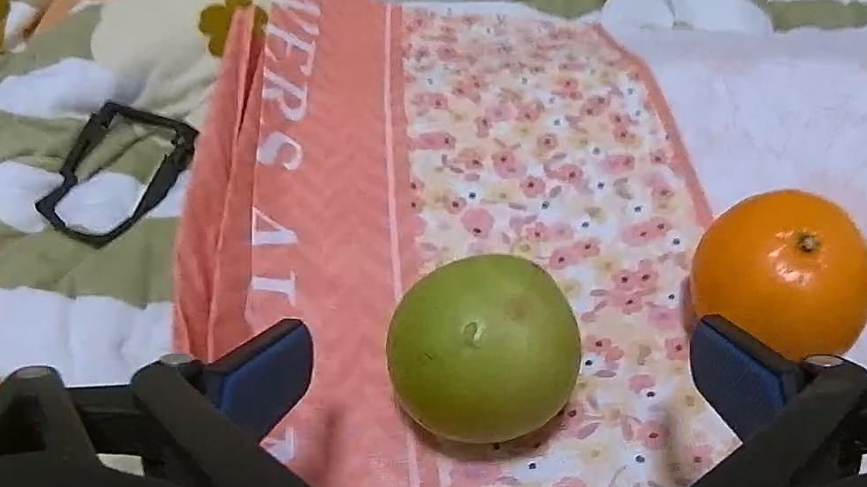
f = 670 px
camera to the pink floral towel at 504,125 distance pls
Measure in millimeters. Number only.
262
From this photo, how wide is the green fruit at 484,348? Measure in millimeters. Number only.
50
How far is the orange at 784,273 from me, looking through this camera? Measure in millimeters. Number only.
172
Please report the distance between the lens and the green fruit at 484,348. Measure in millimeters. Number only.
157
